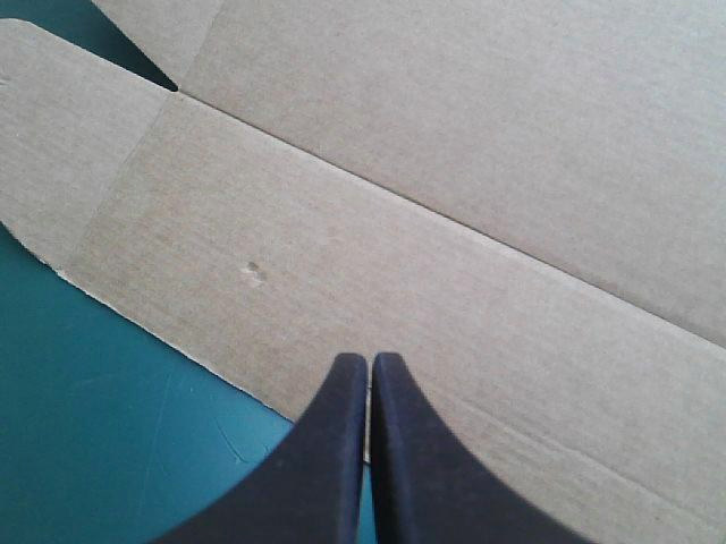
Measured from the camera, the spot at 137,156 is 26.0 cm away.
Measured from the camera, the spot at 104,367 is 23.4 cm away.
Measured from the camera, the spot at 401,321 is 23.3 cm away.
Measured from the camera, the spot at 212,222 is 25.0 cm away.
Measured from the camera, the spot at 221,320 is 24.0 cm away.
